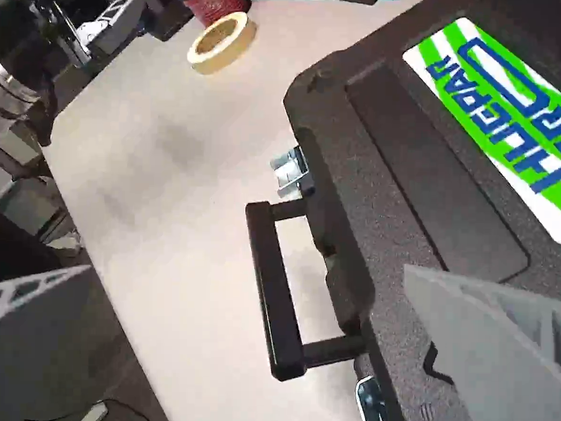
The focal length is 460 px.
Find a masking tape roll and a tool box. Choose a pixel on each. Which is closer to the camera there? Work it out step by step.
Masking tape roll: at (232, 33), depth ≈ 68.1 cm
Tool box: at (544, 131), depth ≈ 18.5 cm
Compare the depths: 18.5 < 68.1
Closer: tool box
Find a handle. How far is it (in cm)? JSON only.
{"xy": [291, 357], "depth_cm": 22.0}
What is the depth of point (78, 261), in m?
2.38
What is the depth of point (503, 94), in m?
0.21
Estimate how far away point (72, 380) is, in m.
1.81
